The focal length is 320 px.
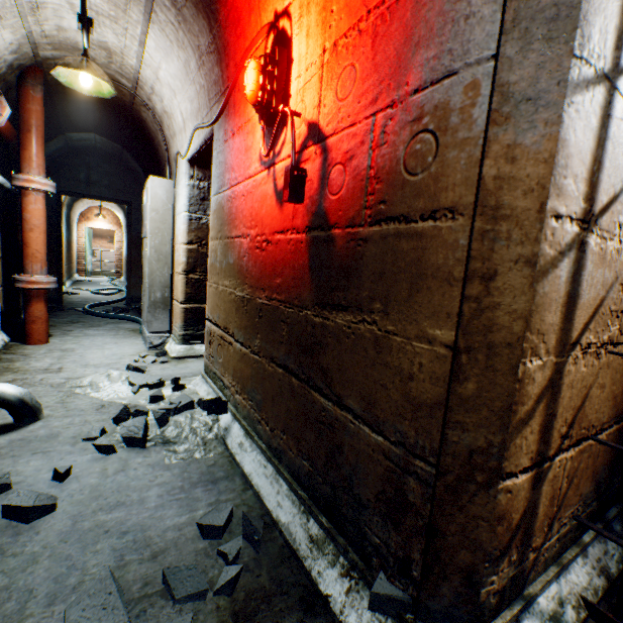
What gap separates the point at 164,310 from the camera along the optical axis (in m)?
3.89

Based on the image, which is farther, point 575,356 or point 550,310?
point 575,356

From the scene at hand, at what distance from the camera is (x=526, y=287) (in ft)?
2.38

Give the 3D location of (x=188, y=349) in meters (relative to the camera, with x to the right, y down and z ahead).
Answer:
(-1.40, 0.44, 3.67)

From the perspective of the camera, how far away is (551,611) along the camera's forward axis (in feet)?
3.33

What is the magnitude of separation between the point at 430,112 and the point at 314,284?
68 cm

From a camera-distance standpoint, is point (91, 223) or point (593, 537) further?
point (91, 223)

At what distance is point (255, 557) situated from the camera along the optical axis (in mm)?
1225

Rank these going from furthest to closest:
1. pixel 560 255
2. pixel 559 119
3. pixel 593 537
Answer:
1. pixel 593 537
2. pixel 560 255
3. pixel 559 119

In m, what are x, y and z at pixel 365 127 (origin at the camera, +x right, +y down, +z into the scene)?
(0.17, -0.60, 1.05)

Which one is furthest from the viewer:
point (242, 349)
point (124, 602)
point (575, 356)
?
point (242, 349)

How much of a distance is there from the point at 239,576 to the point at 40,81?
481cm

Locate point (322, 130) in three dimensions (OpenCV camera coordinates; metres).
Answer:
(0.04, -0.70, 1.26)

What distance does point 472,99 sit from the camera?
75 cm

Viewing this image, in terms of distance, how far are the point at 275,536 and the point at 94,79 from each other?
12.8 feet

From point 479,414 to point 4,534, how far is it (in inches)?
68.9

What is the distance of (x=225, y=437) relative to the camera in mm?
1970

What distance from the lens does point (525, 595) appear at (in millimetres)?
982

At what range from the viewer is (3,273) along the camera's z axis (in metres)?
3.79

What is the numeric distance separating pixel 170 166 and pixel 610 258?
4.41m

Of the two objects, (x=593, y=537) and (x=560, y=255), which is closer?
(x=560, y=255)

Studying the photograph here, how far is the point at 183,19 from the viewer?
234 centimetres

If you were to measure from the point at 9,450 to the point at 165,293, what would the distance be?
234 centimetres
